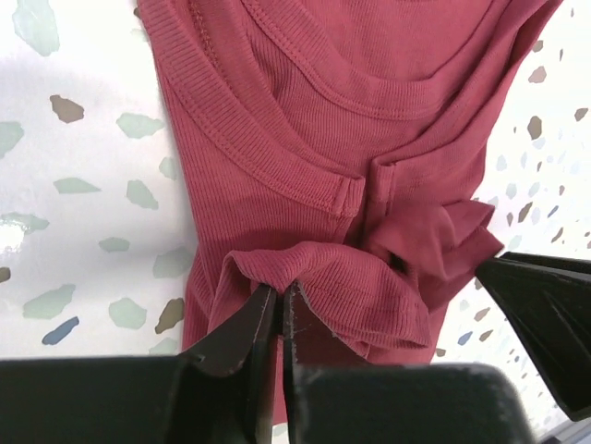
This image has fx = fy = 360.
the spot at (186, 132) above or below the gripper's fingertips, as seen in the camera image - Above.
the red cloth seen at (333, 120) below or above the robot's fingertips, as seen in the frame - Above.
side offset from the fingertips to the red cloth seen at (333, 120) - 1.0 inches right.
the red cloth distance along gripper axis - 3.1 inches.
